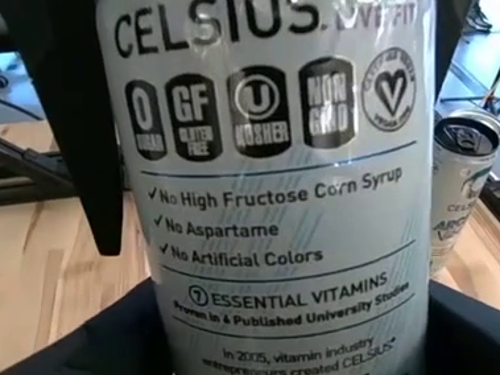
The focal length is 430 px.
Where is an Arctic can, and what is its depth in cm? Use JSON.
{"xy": [271, 68], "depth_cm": 5.9}
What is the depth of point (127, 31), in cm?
6.3
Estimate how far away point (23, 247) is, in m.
0.465
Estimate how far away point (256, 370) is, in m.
0.072
